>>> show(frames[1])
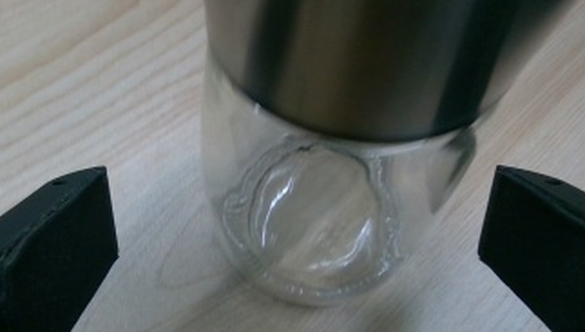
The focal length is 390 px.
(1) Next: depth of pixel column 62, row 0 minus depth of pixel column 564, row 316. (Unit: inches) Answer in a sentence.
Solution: Pixel column 62, row 0 sits 4.3 inches further back.
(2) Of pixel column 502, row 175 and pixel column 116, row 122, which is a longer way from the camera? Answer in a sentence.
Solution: I think pixel column 116, row 122.
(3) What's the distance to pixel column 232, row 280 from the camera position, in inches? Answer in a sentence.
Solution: It's roughly 4.9 inches from the lens.
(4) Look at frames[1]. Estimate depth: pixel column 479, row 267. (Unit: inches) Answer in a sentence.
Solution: The camera is 5.2 inches from pixel column 479, row 267.
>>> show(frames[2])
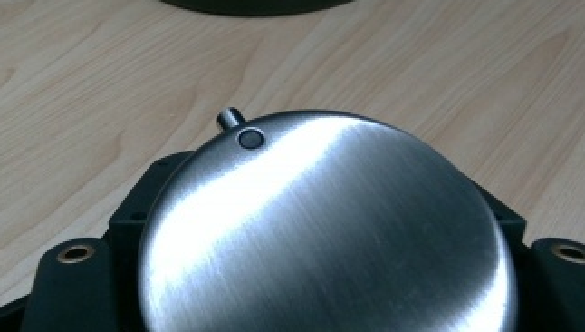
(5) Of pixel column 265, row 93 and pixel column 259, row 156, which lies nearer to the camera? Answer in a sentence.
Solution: Pretty sure it's pixel column 259, row 156.
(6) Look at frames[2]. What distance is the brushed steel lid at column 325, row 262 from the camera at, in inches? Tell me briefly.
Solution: 2.7 inches from the camera.
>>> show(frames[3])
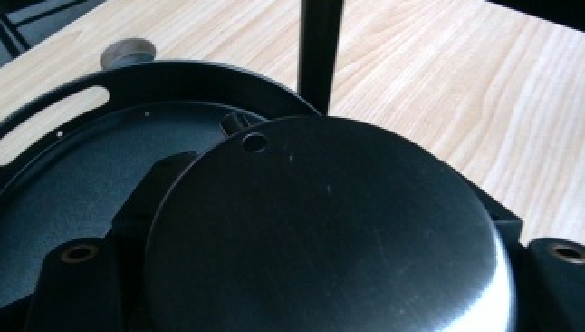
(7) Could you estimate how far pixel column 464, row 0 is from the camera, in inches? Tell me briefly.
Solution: Estimated at 15.1 inches.
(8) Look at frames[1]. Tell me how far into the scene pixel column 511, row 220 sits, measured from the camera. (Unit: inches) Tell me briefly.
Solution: Estimated at 3.4 inches.
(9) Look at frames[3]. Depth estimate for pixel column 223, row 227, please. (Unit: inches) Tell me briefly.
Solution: 2.9 inches or so.
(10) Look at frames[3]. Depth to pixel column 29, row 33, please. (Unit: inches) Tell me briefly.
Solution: Approximately 45.4 inches.
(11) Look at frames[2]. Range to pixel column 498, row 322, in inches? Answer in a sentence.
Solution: That's 2.5 inches.
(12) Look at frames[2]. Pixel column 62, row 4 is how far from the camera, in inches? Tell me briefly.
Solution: Depth: 10.8 inches.
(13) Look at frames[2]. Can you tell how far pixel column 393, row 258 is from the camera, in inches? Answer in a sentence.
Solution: The camera is 2.7 inches from pixel column 393, row 258.
